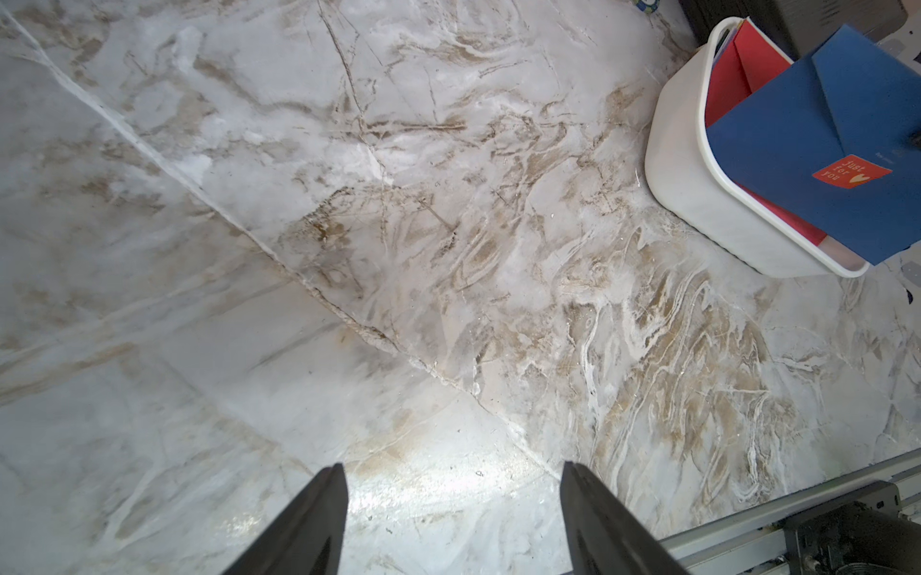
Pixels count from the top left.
From the fingertips, how far forward (along the gripper axis) is the white storage box seen at (x=682, y=164) (cm)? Roughly is fine. Answer: 22 cm more.
How far must I translate sideways so my jaws align with the red envelope seen at (x=737, y=70) (cm)? Roughly is fine. Answer: Best guess: 24 cm right.
How should I move, left or right, to get my gripper in line with the white storage box seen at (x=682, y=164)? Answer: Right, as far as I can tell.
Robot, how far forward along the gripper's pointing direction is the navy envelope seen at (x=821, y=149) from your fingertips (cm)? Roughly is fine. Answer: About 22 cm, forward only.
From the gripper's perspective, how far above or below its aim is the navy envelope seen at (x=821, y=149) (cm)? Roughly is fine. Answer: Estimate: 7 cm up.
left or right of the gripper, the navy envelope seen at (x=821, y=149)? Answer: I'd say right.
How far ahead, along the approach direction, is the red envelope seen at (x=737, y=70) from the gripper fingers (cm)? Roughly is fine. Answer: Roughly 26 cm ahead of the tips.
